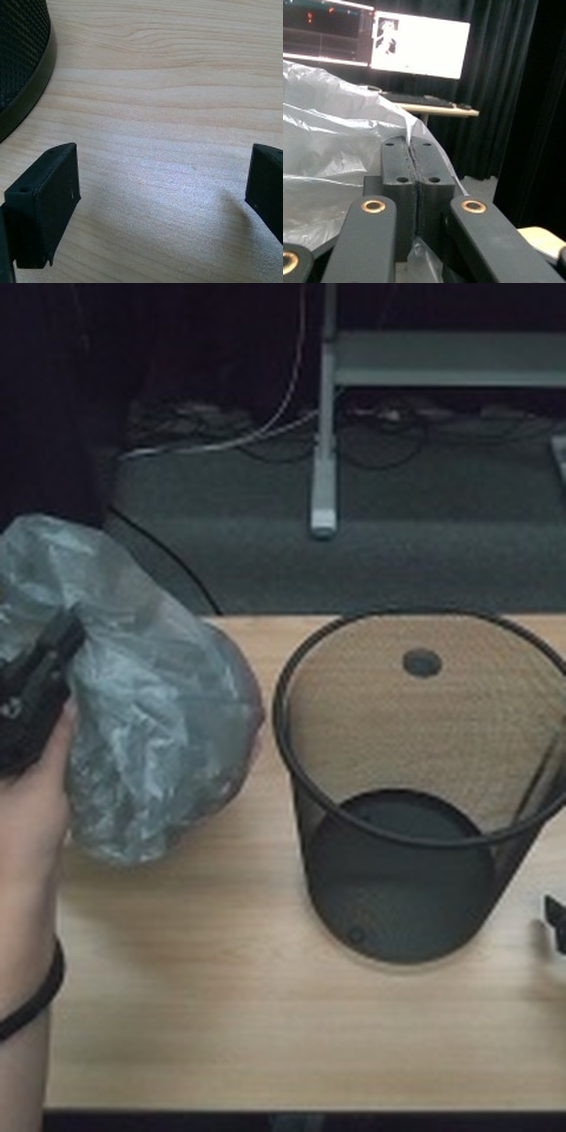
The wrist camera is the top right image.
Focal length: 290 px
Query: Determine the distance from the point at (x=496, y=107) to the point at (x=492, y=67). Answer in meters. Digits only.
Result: 0.353
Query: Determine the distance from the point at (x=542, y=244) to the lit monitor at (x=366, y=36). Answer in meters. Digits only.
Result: 1.449
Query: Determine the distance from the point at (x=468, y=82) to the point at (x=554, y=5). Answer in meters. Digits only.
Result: 0.969
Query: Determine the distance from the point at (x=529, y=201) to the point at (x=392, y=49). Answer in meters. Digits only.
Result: 1.153
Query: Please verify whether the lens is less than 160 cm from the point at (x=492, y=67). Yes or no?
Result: no
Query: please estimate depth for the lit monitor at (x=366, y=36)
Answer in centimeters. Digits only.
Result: 167.9
